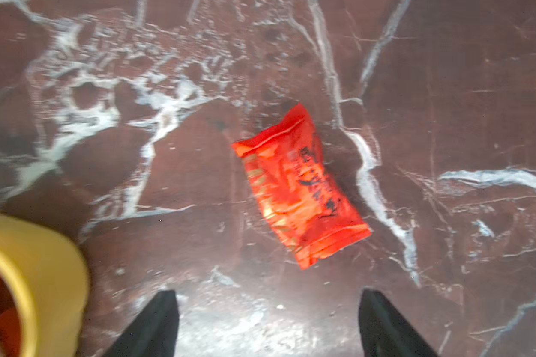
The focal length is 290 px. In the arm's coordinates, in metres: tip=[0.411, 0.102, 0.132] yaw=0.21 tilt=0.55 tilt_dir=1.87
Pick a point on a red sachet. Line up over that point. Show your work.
Red sachet: at (309, 213)
Going straight down, the gripper lands at: (275, 236)
Error right in the image ≈ 0.022 m
Error up in the image ≈ 0.015 m
Image right, in the arm's axes = (cos(yaw), sin(yaw)) = (cos(0.21), sin(0.21)) = (0.978, 0.208)
Image up, in the arm's axes = (-sin(yaw), cos(yaw)) = (-0.208, 0.978)
Move = error right * image right + error up * image up = 0.022 * (0.978, 0.208) + 0.015 * (-0.208, 0.978) = (0.018, 0.019) m
Goal = tip + move = (0.411, 0.102) + (0.018, 0.019) = (0.429, 0.121) m
Distance to move = sqrt(0.018^2 + 0.019^2) = 0.026 m
Lined up already (within 0.02 m)? 0.026 >= 0.02, so no
